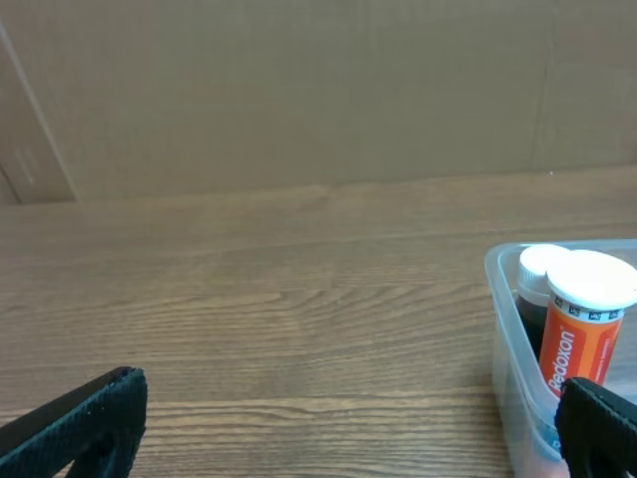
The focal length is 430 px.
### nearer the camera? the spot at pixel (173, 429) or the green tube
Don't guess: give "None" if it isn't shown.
None

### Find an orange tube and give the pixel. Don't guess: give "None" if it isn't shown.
(584, 331)

